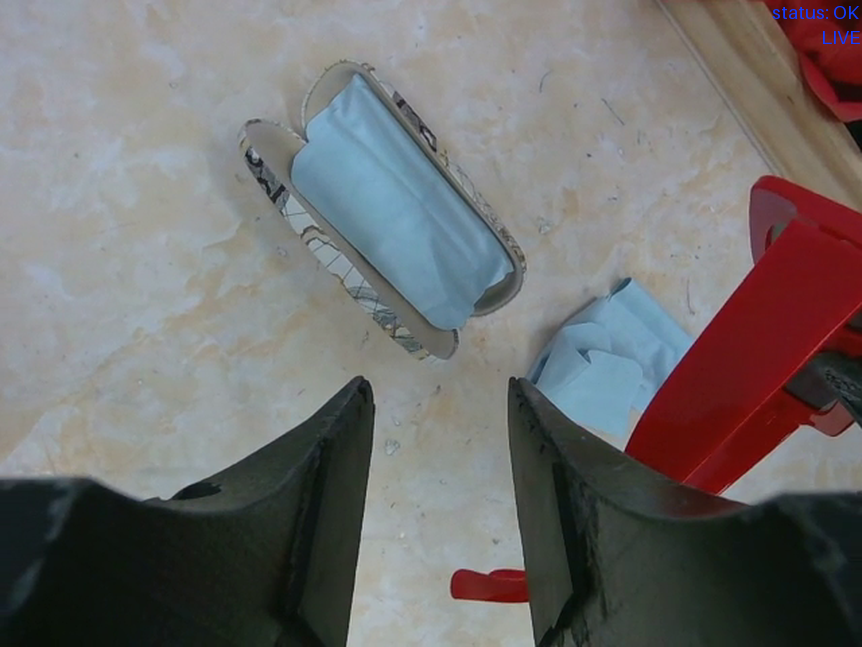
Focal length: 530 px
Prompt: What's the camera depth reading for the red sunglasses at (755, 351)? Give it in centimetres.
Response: around 10.3 centimeters

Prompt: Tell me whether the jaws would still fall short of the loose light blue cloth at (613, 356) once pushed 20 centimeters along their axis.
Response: nope

